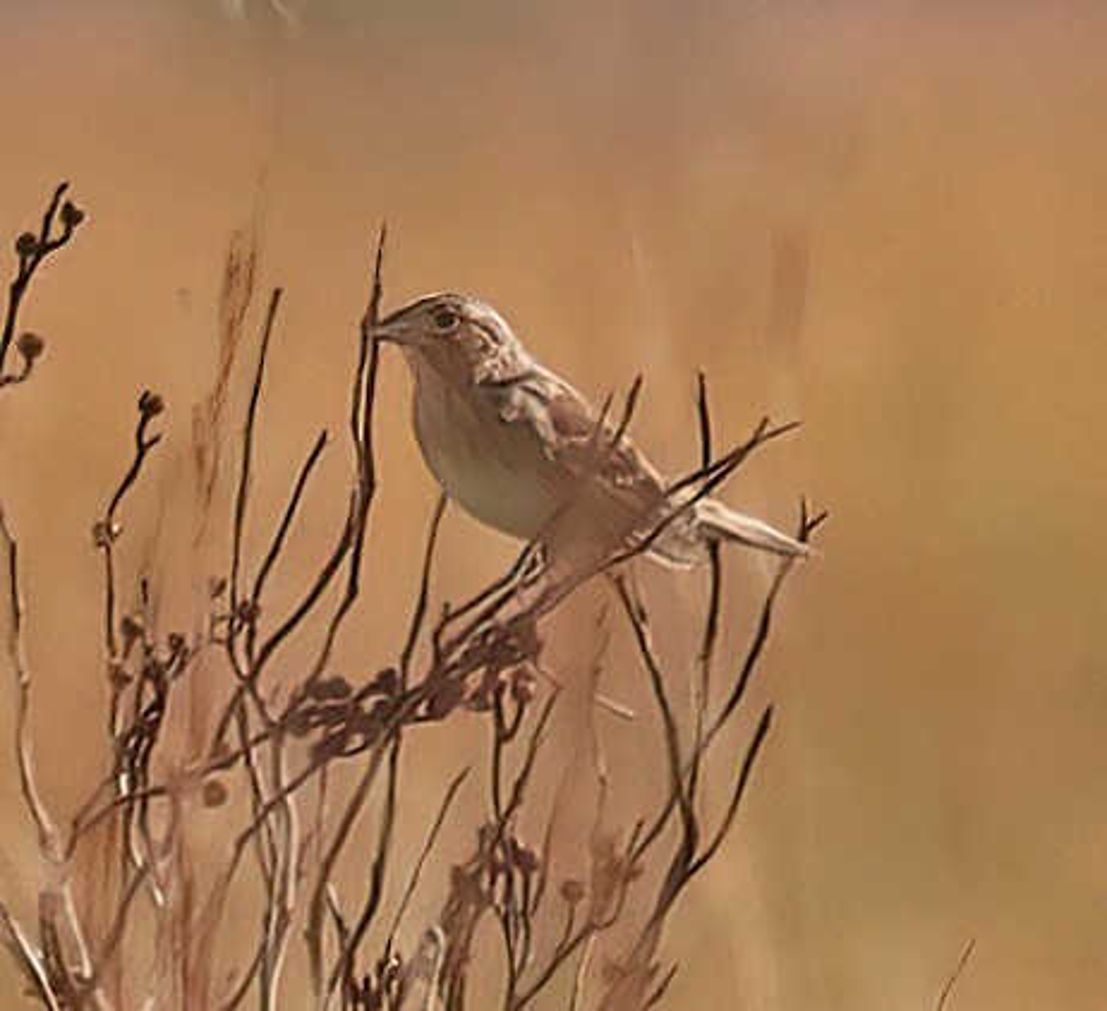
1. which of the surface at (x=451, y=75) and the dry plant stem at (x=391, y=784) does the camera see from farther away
The surface at (x=451, y=75)
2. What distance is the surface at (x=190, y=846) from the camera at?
0.901 meters
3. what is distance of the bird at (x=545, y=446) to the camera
0.984 meters
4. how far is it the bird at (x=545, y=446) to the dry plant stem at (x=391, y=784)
0.133 meters
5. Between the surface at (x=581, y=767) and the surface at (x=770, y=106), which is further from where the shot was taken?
The surface at (x=770, y=106)
